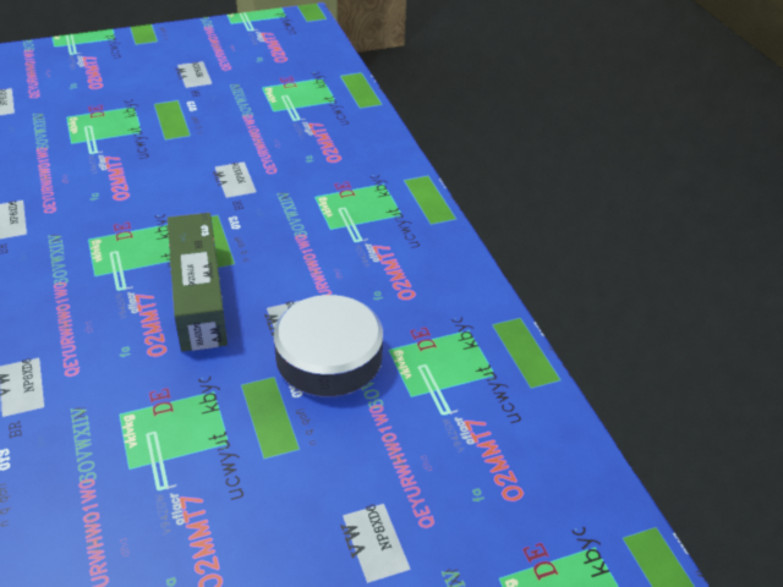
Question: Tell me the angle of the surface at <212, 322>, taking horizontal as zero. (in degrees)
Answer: 90

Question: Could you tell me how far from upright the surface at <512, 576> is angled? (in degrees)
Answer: 90

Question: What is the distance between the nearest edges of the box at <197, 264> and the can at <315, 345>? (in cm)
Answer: 4.1

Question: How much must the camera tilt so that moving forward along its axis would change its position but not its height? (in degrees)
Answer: 43

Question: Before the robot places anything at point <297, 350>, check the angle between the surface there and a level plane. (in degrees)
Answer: 1

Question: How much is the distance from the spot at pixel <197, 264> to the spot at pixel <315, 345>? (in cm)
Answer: 13.0

